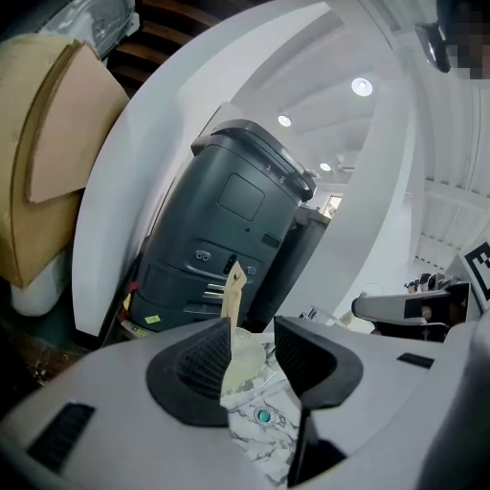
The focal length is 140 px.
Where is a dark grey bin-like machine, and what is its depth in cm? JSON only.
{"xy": [226, 230], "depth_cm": 50.7}
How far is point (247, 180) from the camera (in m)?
0.479
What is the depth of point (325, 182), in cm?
611.4
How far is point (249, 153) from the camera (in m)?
0.450
